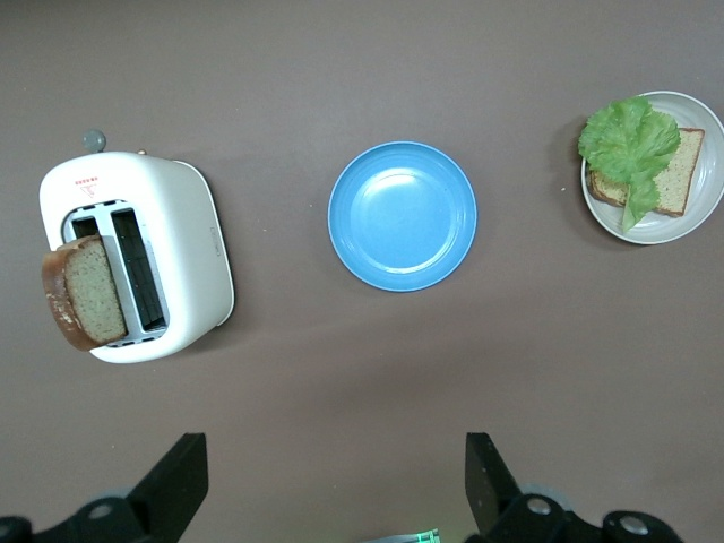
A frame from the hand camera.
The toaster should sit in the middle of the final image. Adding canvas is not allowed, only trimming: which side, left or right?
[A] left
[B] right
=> [B] right
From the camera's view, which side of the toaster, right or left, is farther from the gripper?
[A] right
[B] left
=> [B] left
